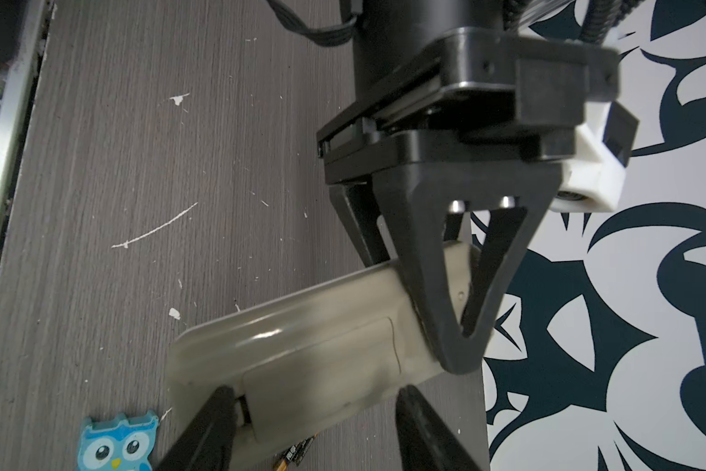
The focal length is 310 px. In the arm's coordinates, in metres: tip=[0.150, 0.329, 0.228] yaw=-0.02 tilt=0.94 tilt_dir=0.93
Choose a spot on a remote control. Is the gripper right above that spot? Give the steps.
Remote control: pixel (316, 336)
Spot straight below the gripper: (297, 395)
Gap right in the picture ≈ 0.004 m
Gap up in the picture ≈ 0.017 m
Picture right, in the arm's axes = (cos(yaw), sin(yaw)) = (cos(-0.02), sin(-0.02)) = (1.000, -0.020)
Picture up, in the arm's axes = (-sin(yaw), cos(yaw)) = (0.020, 1.000)
Move = gap right × picture right + gap up × picture up = 0.004 × (1.000, -0.020) + 0.017 × (0.020, 1.000) = (0.004, 0.017) m
Target = tip + move = (0.150, 0.329) + (0.004, 0.017) = (0.154, 0.346) m
Distance to move = √(0.004² + 0.017²) = 0.017 m
Lined up (within 0.02 m)? 0.017 < 0.02, so yes
